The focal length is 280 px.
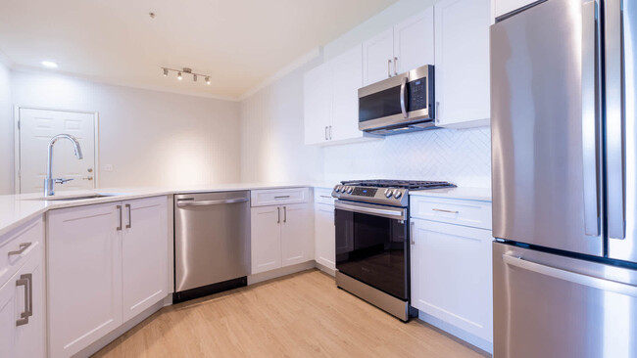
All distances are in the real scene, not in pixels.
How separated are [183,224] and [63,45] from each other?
2.98 meters

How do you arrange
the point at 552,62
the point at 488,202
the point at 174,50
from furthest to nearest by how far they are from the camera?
the point at 174,50
the point at 488,202
the point at 552,62

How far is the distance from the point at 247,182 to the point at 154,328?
12.5 ft

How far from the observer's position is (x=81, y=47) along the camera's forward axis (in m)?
3.46

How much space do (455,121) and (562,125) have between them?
91 cm

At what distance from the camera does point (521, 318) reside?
1.22 m

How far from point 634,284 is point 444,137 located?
1569mm

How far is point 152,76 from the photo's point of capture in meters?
4.49

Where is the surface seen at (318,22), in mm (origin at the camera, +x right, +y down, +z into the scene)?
(-5, -1632, 2951)

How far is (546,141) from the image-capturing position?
1.12 m

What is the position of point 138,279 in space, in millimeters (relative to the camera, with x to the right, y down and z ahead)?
(-1244, 695, 1967)

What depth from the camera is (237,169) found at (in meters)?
5.89

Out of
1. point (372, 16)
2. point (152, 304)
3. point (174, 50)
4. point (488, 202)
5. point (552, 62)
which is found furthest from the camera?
point (174, 50)

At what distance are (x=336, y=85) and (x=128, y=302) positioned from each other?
2.52m

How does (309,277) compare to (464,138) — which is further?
(309,277)

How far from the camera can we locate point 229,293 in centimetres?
256

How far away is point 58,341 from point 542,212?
233 cm

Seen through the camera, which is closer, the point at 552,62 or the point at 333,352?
the point at 552,62

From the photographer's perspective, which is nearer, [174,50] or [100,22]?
[100,22]

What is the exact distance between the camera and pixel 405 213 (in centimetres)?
196

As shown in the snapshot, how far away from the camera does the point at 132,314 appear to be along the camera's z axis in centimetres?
190

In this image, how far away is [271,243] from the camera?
2811 mm

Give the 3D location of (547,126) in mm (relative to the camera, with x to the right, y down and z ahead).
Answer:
(898, -206, 1116)
